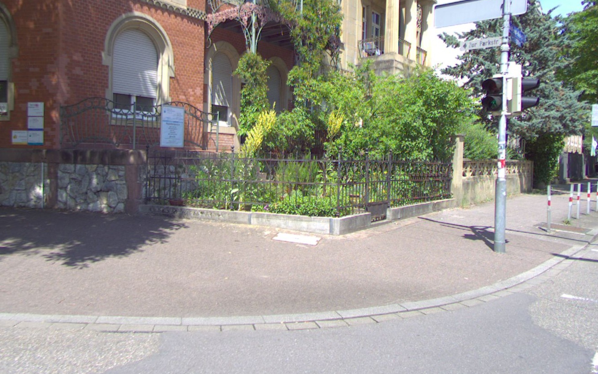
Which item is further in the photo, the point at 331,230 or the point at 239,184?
the point at 239,184

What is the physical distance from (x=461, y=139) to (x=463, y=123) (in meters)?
1.92

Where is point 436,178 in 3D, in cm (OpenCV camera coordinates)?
(356, -24, 1227)

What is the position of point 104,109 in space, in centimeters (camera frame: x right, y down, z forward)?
(-421, -161, 918)

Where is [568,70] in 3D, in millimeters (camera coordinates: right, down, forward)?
(13199, -5587, 23671)

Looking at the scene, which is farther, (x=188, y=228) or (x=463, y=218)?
(x=463, y=218)

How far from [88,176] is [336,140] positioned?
6811 mm

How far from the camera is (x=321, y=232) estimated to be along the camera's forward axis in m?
8.24

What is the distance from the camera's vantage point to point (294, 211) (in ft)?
27.6

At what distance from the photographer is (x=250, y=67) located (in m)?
11.8

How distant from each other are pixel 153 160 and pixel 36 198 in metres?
2.85

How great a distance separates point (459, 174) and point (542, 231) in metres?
3.45

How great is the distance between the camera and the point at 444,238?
8.55 meters

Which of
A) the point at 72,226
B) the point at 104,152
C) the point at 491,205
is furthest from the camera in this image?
the point at 491,205

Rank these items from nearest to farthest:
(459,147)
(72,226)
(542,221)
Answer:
1. (72,226)
2. (542,221)
3. (459,147)

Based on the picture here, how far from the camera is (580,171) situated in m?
36.6

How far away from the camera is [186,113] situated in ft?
40.6

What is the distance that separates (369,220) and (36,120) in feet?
24.8

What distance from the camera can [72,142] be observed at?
953 cm

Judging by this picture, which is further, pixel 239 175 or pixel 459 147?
pixel 459 147

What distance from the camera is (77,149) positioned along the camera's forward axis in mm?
9253

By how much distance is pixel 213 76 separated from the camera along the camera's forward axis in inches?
538

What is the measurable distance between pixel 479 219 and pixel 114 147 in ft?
29.3
